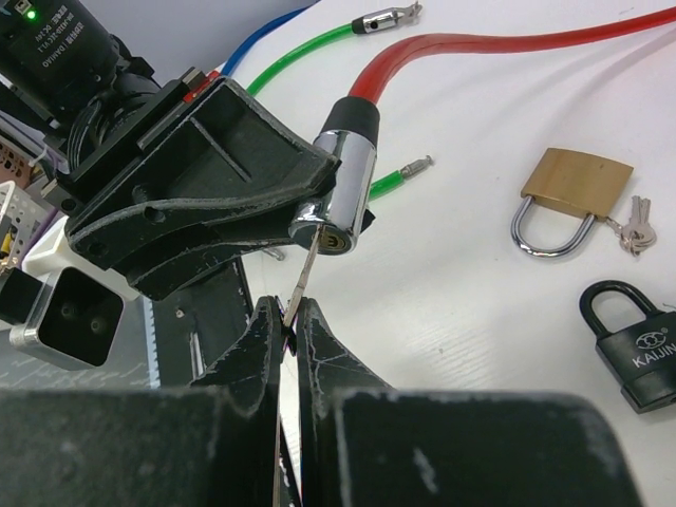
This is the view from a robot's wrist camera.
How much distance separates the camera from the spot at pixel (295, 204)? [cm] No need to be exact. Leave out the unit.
16
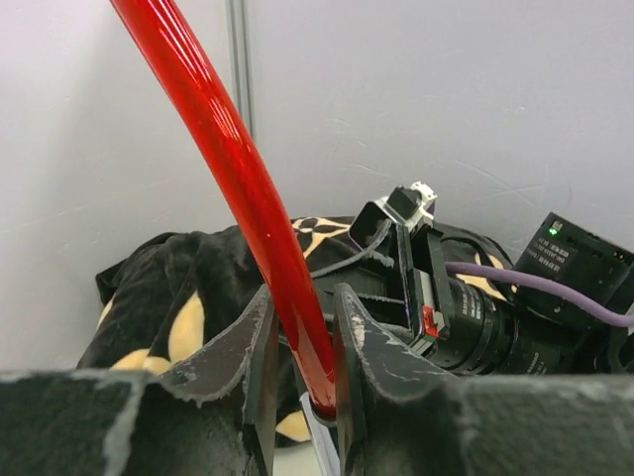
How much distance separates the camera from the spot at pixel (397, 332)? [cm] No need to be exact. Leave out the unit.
22
